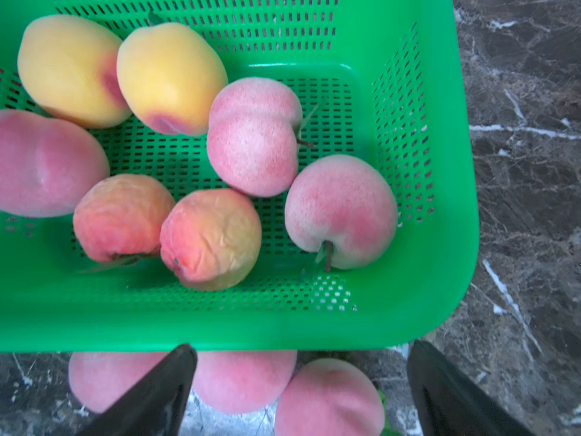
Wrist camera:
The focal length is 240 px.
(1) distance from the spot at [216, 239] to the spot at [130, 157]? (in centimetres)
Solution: 16.1 centimetres
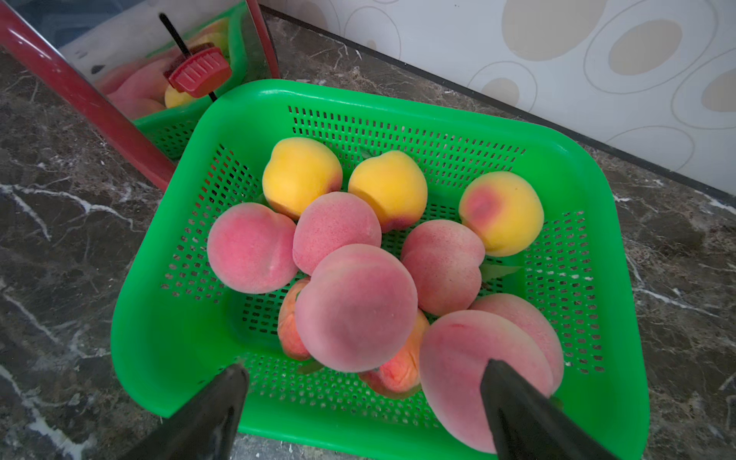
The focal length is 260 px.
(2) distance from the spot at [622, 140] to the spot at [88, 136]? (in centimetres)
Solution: 74.3 centimetres
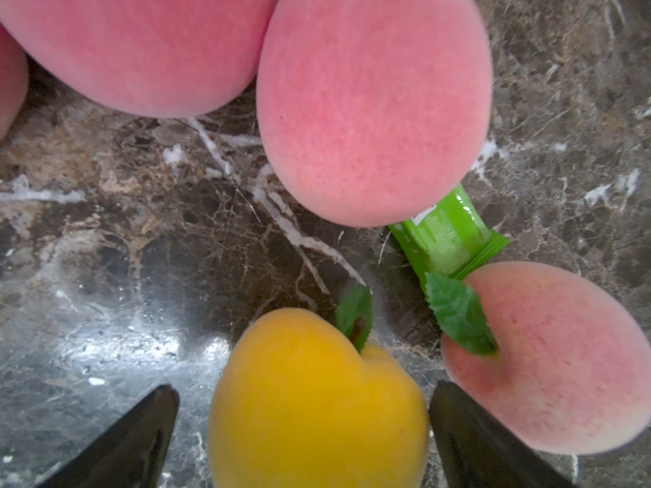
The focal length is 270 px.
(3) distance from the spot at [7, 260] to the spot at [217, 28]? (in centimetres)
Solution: 12.9 centimetres
